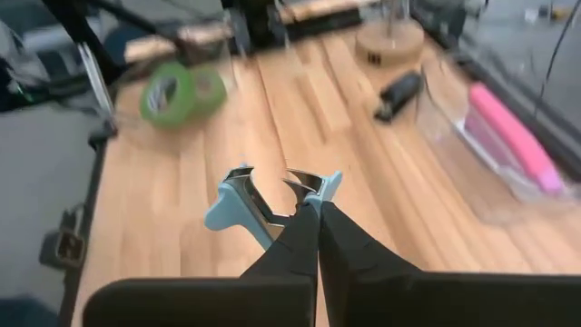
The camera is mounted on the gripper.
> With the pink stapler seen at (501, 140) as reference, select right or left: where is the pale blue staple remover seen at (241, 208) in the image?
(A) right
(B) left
B
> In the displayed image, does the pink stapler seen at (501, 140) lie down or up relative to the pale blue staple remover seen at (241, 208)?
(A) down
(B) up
B
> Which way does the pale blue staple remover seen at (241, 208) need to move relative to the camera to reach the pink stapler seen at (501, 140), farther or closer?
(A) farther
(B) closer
A
